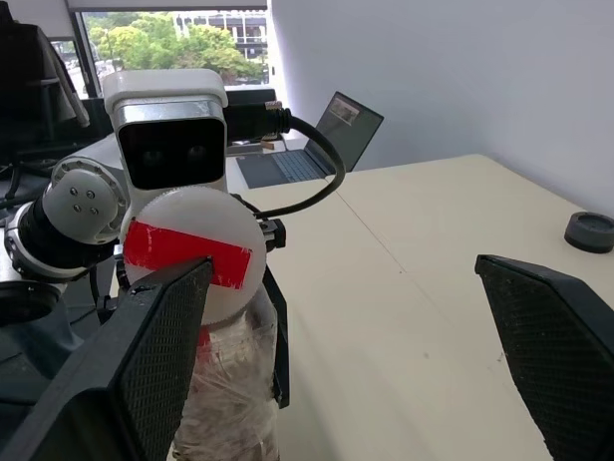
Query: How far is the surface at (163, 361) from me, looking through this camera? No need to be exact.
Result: Close to 7 cm.
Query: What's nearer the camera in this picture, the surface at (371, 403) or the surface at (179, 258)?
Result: The surface at (179, 258) is closer to the camera.
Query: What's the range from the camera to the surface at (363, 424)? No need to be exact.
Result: 34 cm from the camera.
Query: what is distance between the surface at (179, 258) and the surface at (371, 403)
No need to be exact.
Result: Straight line: 30 cm.
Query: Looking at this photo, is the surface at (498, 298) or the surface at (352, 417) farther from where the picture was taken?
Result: The surface at (352, 417).
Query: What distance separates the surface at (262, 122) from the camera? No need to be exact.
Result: Roughly 18 cm.
